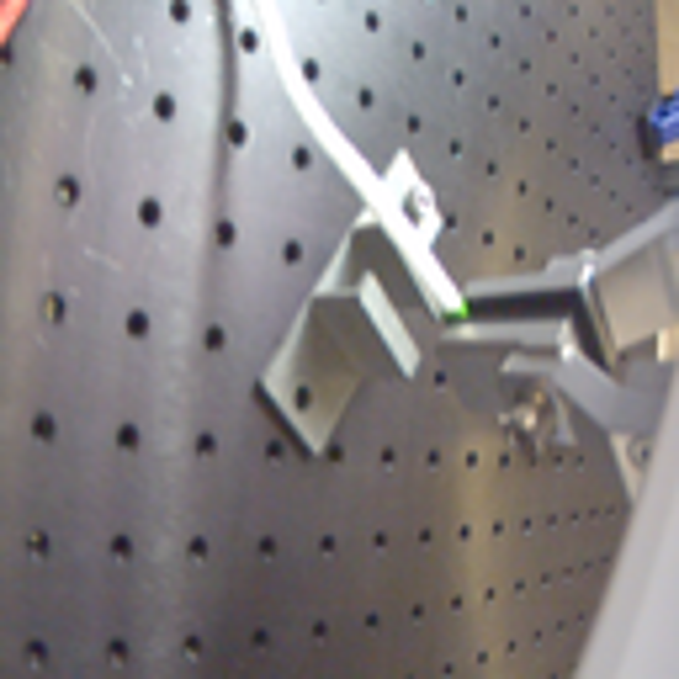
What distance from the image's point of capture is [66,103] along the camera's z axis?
13.6cm

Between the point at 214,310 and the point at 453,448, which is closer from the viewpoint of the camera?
the point at 214,310

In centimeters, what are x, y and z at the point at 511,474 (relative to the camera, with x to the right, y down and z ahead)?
(8.0, 4.7, 25.8)

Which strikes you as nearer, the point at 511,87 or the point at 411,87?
the point at 411,87

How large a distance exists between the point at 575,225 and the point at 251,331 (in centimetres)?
20.1

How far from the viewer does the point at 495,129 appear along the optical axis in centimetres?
24.5

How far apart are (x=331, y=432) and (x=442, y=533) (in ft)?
0.228

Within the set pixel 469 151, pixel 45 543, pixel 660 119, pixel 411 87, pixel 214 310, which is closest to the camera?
pixel 45 543

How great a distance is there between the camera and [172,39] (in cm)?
15.4

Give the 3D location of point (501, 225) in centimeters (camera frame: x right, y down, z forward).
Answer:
(7.2, -4.1, 24.8)

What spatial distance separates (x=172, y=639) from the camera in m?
0.159

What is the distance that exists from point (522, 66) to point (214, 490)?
217mm

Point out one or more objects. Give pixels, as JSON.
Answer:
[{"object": "cable", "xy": [320, 135]}]

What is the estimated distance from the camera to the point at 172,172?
0.156 meters

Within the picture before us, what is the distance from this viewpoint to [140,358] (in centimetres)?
15.3

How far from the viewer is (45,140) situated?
0.133 m

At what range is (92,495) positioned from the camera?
144mm

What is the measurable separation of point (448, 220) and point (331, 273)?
0.071 metres
